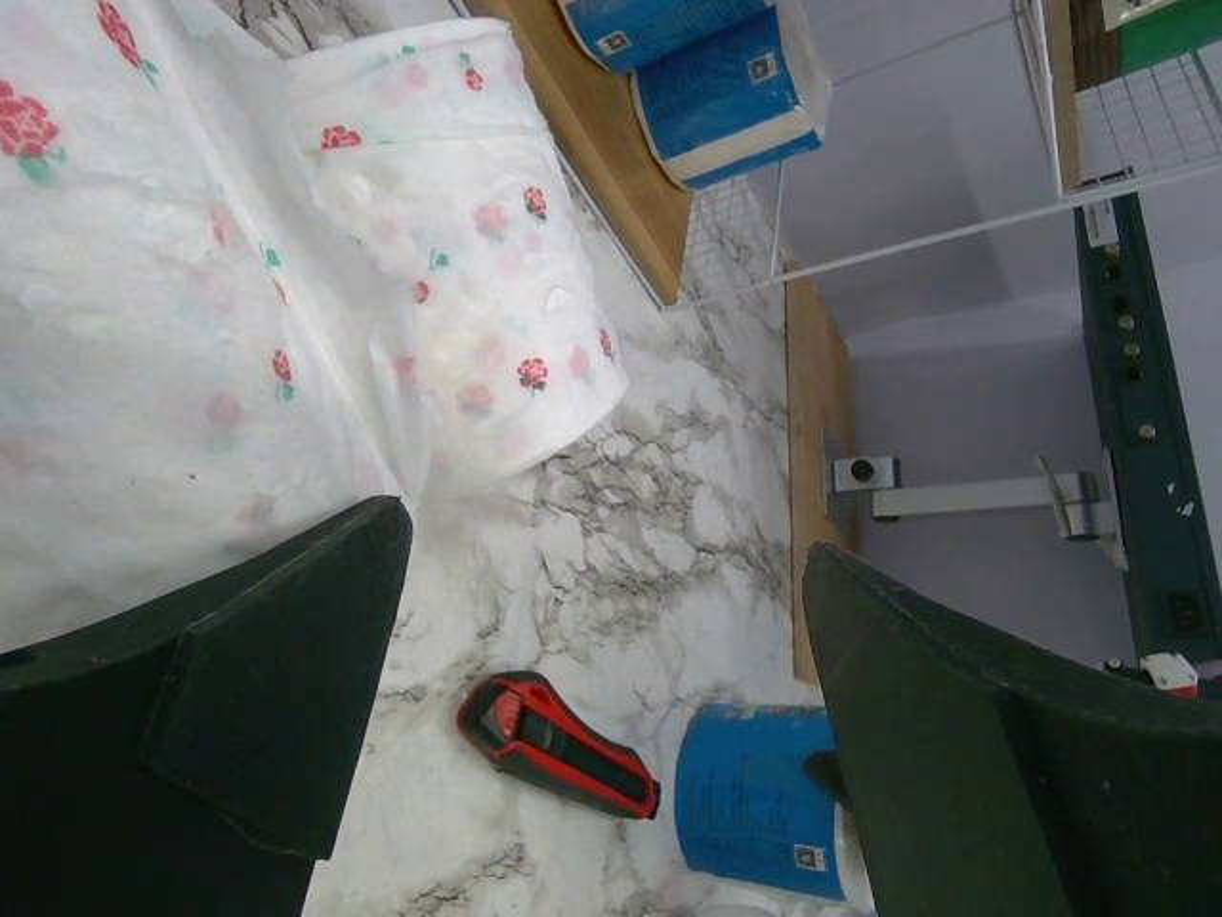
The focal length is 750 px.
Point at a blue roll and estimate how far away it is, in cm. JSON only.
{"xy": [732, 104], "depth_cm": 46.8}
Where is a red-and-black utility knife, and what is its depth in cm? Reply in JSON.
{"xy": [516, 717], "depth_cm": 30.8}
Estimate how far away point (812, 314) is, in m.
0.849
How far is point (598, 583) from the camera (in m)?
0.408
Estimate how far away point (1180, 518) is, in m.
0.517
